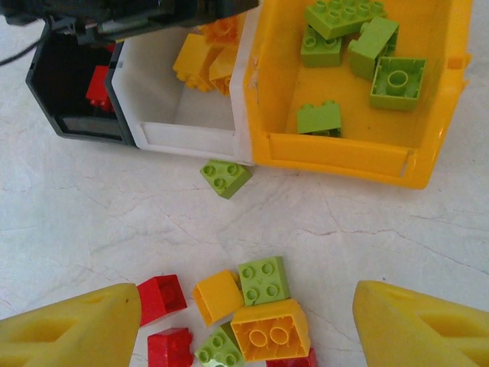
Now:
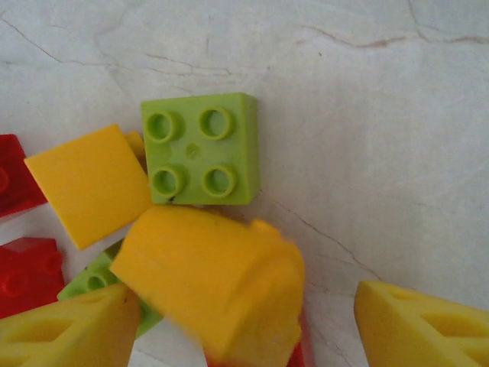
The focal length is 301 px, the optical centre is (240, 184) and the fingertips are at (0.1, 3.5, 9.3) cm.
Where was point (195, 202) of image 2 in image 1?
[263, 301]
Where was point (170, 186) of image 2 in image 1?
[252, 296]
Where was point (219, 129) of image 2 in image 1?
[268, 270]
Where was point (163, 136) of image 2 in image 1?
[248, 276]
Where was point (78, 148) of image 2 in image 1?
[214, 279]
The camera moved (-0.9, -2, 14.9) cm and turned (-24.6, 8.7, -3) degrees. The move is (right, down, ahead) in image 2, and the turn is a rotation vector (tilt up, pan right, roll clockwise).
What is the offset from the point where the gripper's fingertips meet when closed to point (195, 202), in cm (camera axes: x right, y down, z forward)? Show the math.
Match in image 1: (263, 301)
Lens distortion: small
Without the rotation = (263, 301) rotated by (24.6, -8.7, 3) degrees = (214, 166)
Parallax in y = 166 − 202 = -36 px
Pixels from centre = 166 − 184 = -18 px
Depth = (focal length × move down − pixels from centre × move ahead) ÷ parallax = (301 × (-2) − (-18) × 14.9) ÷ (-36) = (-602 − (-268.2)) ÷ (-36) = -333.8 ÷ (-36) = 9.3 cm
Right of the camera = (x − centre x) × depth ÷ focal length = (195 − 240) × 9.3 ÷ 301 = -1.4 cm
Down from the camera = (y − centre y) × depth ÷ focal length = (202 − 184) × 9.3 ÷ 301 = 0.6 cm
Offset = (right, down, depth) − fingertips = (-1.4, 0.6, 9.3) − (0.1, 3.5, 9.3) = (-1.5, -2.9, 0.0) cm
Would closing now pinch that exact spot? no
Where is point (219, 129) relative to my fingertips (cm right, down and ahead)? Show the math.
Match in image 1: (268, 270)
Lens distortion: small
Without the rotation = (268, 270) rotated by (24.6, -8.7, 3) degrees = (220, 138)
Parallax in y = 138 − 129 = 9 px, too small to triangulate
Estimated depth ≈ 8.4 cm
Right of the camera = (x − centre x) × depth ÷ focal length = (219 − 240) × 8.4 ÷ 301 = -0.6 cm
Down from the camera = (y − centre y) × depth ÷ focal length = (129 − 184) × 8.4 ÷ 301 = -1.5 cm
Offset = (right, down, depth) − fingertips = (-0.6, -1.5, 8.4) − (0.1, 3.5, 9.3) = (-0.7, -5.0, -0.9) cm
Would closing now pinch that exact spot? no
